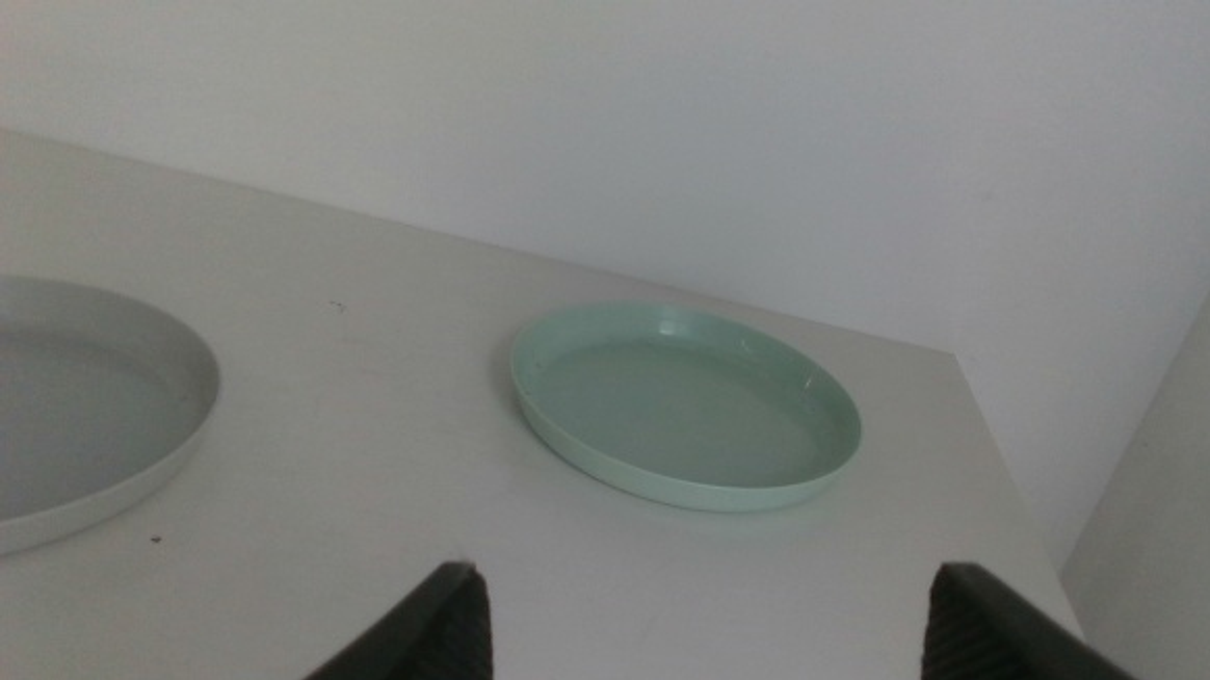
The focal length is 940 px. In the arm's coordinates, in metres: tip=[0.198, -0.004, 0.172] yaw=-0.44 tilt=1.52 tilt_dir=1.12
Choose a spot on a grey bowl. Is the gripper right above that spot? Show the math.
Grey bowl: at (86, 416)
Spot straight below the gripper: below the picture
Error right in the picture ≈ -0.225 m
Error up in the picture ≈ 0.249 m
Picture right, in the arm's axes = (cos(yaw), sin(yaw)) = (cos(-0.44), sin(-0.44)) = (0.905, -0.426)
Picture up, in the arm's axes = (-sin(yaw), cos(yaw)) = (0.426, 0.905)
Move = error right × picture right + error up × picture up = -0.225 × (0.905, -0.426) + 0.249 × (0.426, 0.905) = (-0.098, 0.321) m
Goal = tip + move = (0.198, -0.004) + (-0.098, 0.321) = (0.100, 0.317) m
Distance to move = √((-0.098)² + 0.321²) = 0.336 m
Lined up (within 0.02 m)? 0.336 ≥ 0.02, so no
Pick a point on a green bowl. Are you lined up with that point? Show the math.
Green bowl: at (687, 402)
Spot straight below the gripper: below the picture
Error right in the picture ≈ 0.028 m
Error up in the picture ≈ 0.370 m
Picture right, in the arm's axes = (cos(yaw), sin(yaw)) = (cos(-0.44), sin(-0.44)) = (0.905, -0.426)
Picture up, in the arm's axes = (-sin(yaw), cos(yaw)) = (0.426, 0.905)
Move = error right × picture right + error up × picture up = 0.028 × (0.905, -0.426) + 0.370 × (0.426, 0.905) = (0.183, 0.323) m
Goal = tip + move = (0.198, -0.004) + (0.183, 0.323) = (0.381, 0.319) m
Distance to move = √(0.183² + 0.323²) = 0.371 m
Lined up (within 0.02 m)? 0.371 ≥ 0.02, so no
